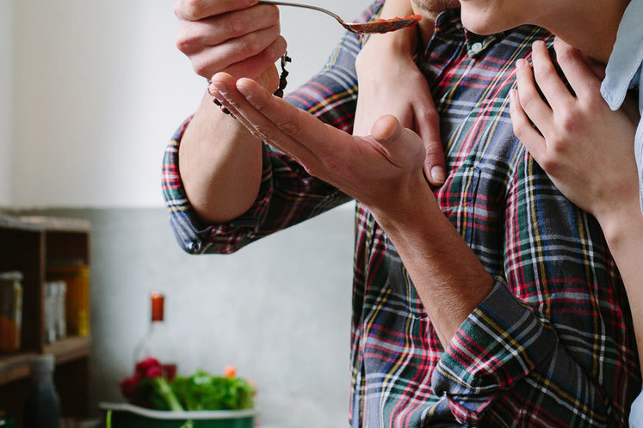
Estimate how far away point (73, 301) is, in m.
3.006
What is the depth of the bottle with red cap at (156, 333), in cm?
321.3
